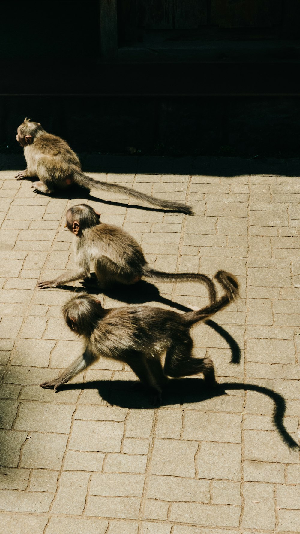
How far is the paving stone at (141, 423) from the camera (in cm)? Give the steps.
Opposite edges: (125, 423), (152, 423)
Physical size ≈ 24.8 cm
Size in the image = 152 - 125 = 27 px
Focal length ≈ 550 px
Distance = focal length · physical size / size in the image = 550 · 24.8 / 27 = 505.2 cm
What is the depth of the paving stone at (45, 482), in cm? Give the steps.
Opposite edges: (30, 481), (56, 481)
Physical size ≈ 22.4 cm
Size in the image = 56 - 30 = 26 px
Distance = focal length · physical size / size in the image = 550 · 22.4 / 26 = 473.8 cm
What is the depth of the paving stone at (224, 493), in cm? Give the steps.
Opposite edges: (212, 492), (240, 492)
Physical size ≈ 22.5 cm
Size in the image = 240 - 212 = 28 px
Distance = focal length · physical size / size in the image = 550 · 22.5 / 28 = 442.0 cm
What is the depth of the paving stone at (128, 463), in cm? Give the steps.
Opposite edges: (104, 462), (146, 464)
Physical size ≈ 35.7 cm
Size in the image = √((146 - 104)² + (464 - 462)²) = 42 px
Distance = focal length · physical size / size in the image = 550 · 35.7 / 42 = 467.5 cm
